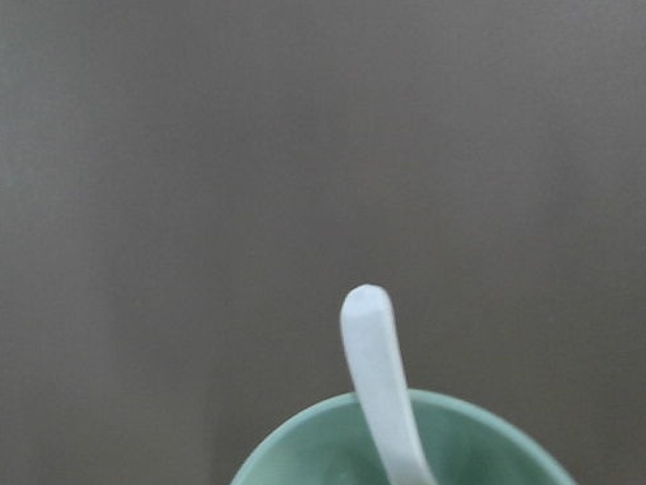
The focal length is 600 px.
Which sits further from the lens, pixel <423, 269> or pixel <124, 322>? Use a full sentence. Of pixel <124, 322> and pixel <423, 269>, the more distant from the viewpoint is pixel <124, 322>.
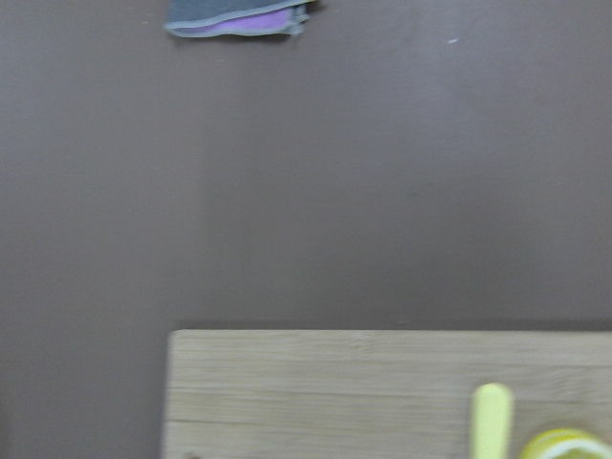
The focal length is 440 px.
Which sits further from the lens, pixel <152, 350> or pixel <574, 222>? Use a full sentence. Of pixel <574, 222> and pixel <152, 350>, the more distant from the viewpoint is pixel <152, 350>.
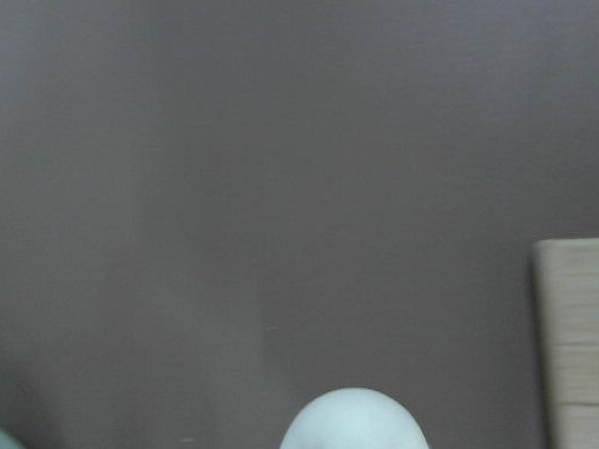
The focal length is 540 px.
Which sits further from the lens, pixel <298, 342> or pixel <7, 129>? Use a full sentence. Of pixel <7, 129> and pixel <298, 342>, the more distant from the viewpoint is pixel <7, 129>.
